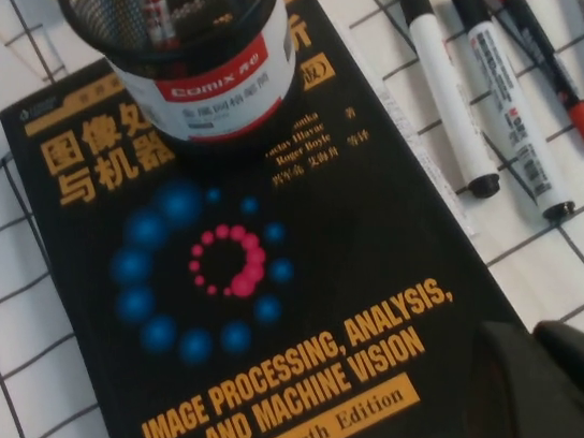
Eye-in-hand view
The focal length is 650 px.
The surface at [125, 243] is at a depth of 32.9 cm.
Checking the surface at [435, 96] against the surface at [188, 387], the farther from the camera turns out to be the surface at [435, 96].
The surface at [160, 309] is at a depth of 31.3 cm.
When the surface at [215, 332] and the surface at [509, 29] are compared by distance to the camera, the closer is the surface at [215, 332].
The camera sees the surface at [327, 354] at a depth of 29.2 cm.
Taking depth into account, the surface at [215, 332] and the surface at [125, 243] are 6.8 cm apart.
